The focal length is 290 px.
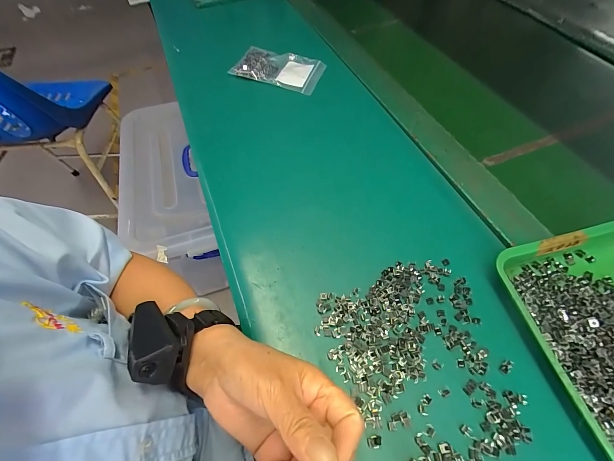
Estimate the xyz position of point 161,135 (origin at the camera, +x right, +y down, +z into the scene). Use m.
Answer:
(-0.490, -0.318, 0.988)

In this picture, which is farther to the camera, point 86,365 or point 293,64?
point 293,64

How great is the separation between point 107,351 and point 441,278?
304 millimetres

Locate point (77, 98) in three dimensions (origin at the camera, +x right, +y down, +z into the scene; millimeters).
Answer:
(-834, -482, 1068)

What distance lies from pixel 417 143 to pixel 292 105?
0.760ft

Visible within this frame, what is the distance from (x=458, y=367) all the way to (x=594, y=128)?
0.454 m

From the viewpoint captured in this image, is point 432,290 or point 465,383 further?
point 432,290

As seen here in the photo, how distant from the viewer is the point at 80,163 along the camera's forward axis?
140.1cm

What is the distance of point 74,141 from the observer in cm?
93.9

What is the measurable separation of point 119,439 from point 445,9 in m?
1.011

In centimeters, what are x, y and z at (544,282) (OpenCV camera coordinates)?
(23.9, 5.2, 29.6)

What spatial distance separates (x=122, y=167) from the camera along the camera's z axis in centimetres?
94.8

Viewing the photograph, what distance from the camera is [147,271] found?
0.315m

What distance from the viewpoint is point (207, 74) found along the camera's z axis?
22.52 inches

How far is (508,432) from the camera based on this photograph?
0.769ft

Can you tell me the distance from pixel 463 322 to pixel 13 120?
4.976 ft

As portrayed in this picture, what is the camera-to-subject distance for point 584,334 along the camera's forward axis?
0.858ft

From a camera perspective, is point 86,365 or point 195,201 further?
point 195,201

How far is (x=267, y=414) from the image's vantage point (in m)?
0.190

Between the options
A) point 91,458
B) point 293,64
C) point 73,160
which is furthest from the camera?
point 73,160

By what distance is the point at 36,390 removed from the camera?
0.512 ft

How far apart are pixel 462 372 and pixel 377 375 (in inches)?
3.05

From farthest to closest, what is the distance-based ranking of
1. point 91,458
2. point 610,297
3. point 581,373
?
1. point 610,297
2. point 581,373
3. point 91,458
